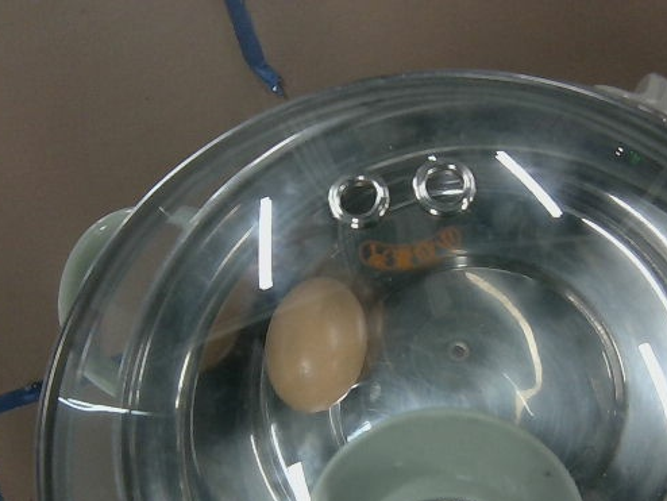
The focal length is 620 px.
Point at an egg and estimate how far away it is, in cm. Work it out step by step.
Location: (317, 327)
Edge pixels: (266, 345), (366, 345)
Apparent size = 366 - 266 = 100 px
Physical size: about 3.7 cm
Depth = focal length * physical size / apparent size = 620 * 3.7 / 100 = 22.9 cm
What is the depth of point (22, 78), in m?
0.328
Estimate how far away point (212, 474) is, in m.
0.222
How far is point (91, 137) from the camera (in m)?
0.328
